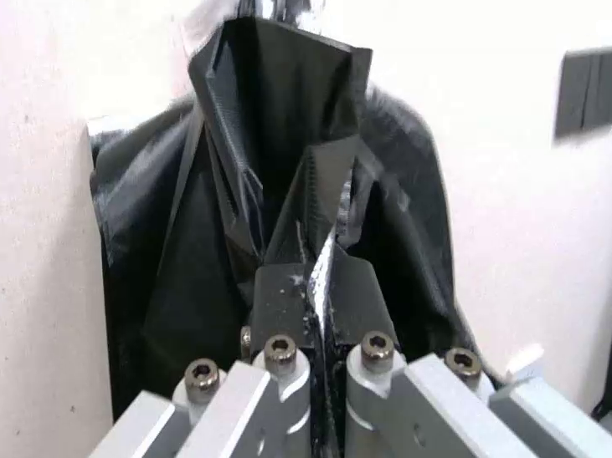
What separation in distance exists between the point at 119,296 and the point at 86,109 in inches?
4.06

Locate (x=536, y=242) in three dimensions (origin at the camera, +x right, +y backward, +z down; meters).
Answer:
(0.329, -0.611, 0.015)

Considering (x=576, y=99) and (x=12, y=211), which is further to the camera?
(x=576, y=99)

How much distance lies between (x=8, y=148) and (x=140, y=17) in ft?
0.368

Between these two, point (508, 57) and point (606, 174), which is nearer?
point (508, 57)

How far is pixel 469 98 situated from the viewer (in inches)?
18.57

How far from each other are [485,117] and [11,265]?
0.489 metres

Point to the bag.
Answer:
[276,124]

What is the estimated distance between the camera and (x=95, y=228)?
299mm

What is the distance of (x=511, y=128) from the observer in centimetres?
52.4

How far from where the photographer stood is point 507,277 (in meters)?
0.594

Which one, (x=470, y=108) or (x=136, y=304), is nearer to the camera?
(x=136, y=304)

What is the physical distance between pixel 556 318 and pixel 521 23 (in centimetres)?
39.0

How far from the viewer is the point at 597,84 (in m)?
0.604

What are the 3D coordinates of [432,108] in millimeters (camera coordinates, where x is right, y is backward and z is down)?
(134, -446, -97)

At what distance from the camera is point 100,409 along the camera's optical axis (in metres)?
0.332

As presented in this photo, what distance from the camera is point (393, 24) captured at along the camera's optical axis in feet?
1.297

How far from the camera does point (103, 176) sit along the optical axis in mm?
256
